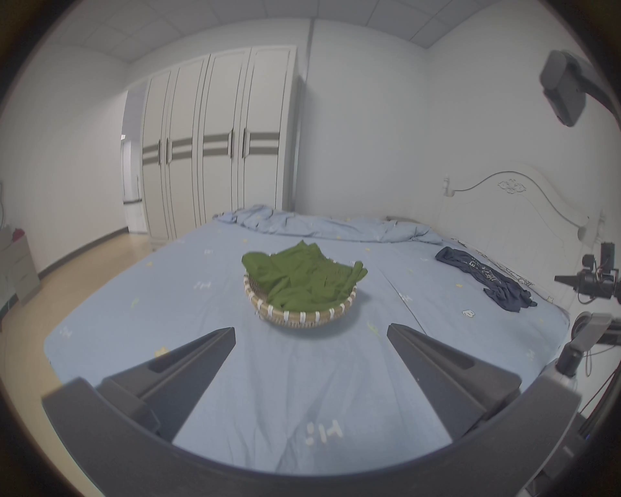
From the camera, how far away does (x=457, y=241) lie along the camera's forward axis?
1154 millimetres

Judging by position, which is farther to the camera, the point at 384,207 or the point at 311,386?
the point at 384,207

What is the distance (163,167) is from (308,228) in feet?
5.12

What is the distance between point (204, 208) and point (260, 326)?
57.48 inches

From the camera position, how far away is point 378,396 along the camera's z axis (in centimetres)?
20.5

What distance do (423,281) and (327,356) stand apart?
49.4cm

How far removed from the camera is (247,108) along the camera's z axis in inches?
41.44

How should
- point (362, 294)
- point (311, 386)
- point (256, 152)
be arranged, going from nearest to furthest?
point (311, 386)
point (362, 294)
point (256, 152)

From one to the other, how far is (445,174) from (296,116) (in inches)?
65.07

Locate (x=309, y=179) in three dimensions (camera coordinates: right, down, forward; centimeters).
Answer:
(-0.7, -77.6, 179.1)

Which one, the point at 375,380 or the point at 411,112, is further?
the point at 411,112

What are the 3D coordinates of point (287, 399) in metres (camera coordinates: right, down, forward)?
(-0.035, 0.231, 0.200)

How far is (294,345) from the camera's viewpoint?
0.986 feet

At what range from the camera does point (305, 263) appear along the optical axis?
458 mm

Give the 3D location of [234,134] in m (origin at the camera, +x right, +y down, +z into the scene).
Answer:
(-0.621, -0.935, 1.135)

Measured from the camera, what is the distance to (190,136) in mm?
1096

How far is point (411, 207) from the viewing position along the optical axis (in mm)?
1924

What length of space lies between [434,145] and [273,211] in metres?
1.89

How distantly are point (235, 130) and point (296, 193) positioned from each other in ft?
3.02

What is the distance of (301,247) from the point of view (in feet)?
1.68

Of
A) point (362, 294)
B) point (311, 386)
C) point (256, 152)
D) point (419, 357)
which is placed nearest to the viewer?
point (419, 357)

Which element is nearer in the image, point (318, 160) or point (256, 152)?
point (256, 152)

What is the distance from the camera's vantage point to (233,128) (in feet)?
3.66
